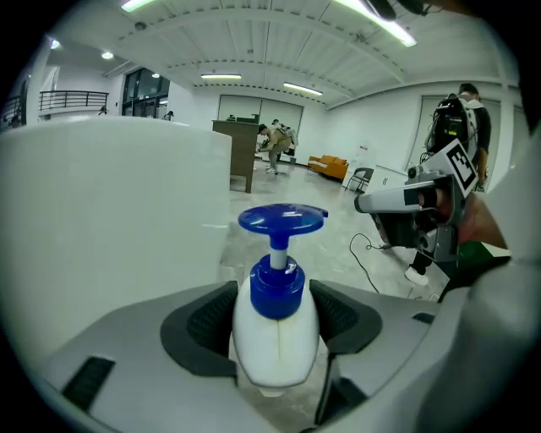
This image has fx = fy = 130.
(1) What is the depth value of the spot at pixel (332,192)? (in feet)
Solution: roughly 7.6 ft
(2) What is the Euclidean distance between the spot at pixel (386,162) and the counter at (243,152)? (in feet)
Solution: roughly 9.8 ft
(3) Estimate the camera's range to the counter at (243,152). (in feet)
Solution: roughly 4.1 ft
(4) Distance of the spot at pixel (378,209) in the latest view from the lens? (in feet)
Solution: roughly 0.4 ft
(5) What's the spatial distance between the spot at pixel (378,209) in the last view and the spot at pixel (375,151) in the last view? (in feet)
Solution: roughly 12.0 ft
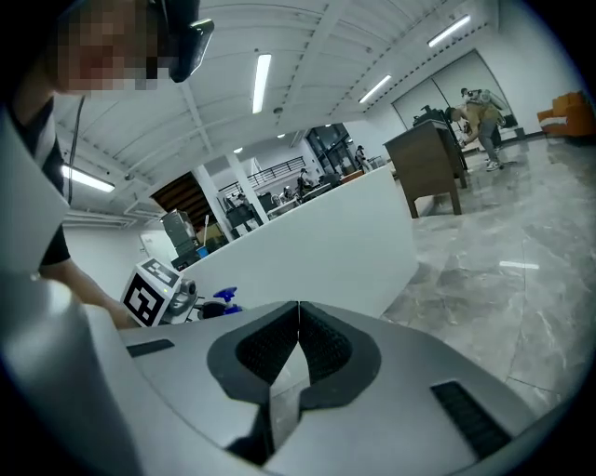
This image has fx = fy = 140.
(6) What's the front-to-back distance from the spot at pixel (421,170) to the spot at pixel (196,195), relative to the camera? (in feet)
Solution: roughly 8.8 ft
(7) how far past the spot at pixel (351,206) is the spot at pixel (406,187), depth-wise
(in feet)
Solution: roughly 2.0 ft
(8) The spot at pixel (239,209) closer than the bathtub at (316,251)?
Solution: no
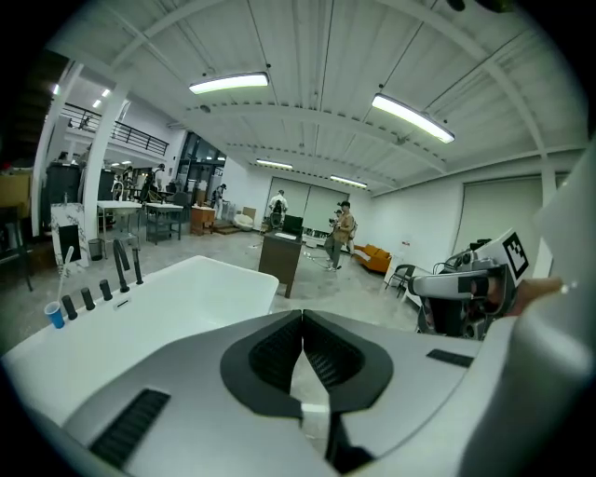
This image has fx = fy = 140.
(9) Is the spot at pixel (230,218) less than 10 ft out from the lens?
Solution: no
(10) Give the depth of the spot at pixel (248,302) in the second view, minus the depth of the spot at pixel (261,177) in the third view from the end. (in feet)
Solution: -6.5 ft
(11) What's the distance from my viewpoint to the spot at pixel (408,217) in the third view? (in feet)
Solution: roughly 10.9 ft
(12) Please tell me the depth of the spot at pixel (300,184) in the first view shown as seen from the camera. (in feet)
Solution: roughly 7.6 ft
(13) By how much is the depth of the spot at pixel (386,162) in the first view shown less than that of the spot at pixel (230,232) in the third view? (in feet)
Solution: 8.4 ft
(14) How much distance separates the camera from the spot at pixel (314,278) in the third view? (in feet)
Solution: roughly 8.8 ft
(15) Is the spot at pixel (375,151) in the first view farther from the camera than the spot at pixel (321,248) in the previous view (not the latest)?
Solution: yes
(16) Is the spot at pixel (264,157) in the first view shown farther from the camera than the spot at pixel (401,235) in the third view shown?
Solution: yes
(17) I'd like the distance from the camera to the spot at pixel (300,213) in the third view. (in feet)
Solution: roughly 17.4 ft
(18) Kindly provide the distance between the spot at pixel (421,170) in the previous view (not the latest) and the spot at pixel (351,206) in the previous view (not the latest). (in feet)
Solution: roughly 3.4 ft
